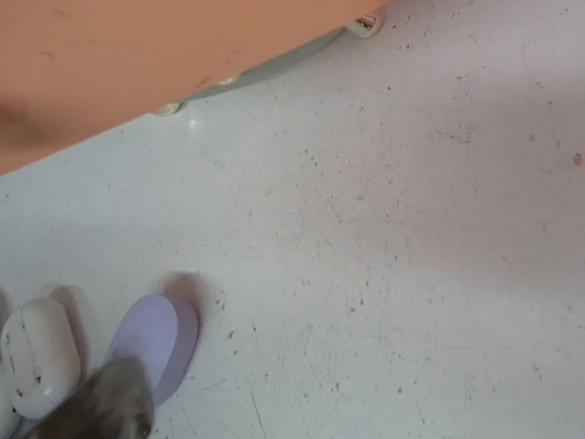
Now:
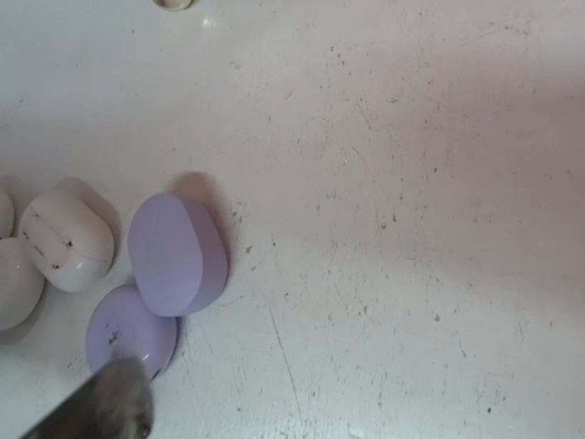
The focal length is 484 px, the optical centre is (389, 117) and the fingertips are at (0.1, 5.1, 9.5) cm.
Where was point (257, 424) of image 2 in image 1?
out of view
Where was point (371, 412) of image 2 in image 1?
out of view
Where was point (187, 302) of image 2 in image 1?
[172, 388]
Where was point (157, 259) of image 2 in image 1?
[144, 351]
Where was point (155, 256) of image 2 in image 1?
[141, 348]
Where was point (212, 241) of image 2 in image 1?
[194, 331]
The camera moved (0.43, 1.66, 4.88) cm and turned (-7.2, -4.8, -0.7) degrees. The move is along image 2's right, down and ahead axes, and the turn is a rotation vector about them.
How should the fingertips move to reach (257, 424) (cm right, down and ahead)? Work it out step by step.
In image 1: out of view, so can't triangulate
Depth by eye: about 22.9 cm
Right of the camera: about -6.2 cm
Down from the camera: about 13.6 cm
Offset = (right, down, depth) - fingertips = (-6.2, 13.6, 22.9) - (0.1, 5.1, 9.5) = (-6.3, 8.5, 13.4) cm
Would the fingertips close on that exact spot? no
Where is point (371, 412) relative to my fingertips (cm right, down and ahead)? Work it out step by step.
In image 1: out of view, so can't triangulate
Depth by eye: about 21.3 cm
Right of the camera: about -0.8 cm
Down from the camera: about 12.1 cm
Offset = (right, down, depth) - fingertips = (-0.8, 12.1, 21.3) - (0.1, 5.1, 9.5) = (-0.9, 7.0, 11.8) cm
Would the fingertips close on that exact spot? no
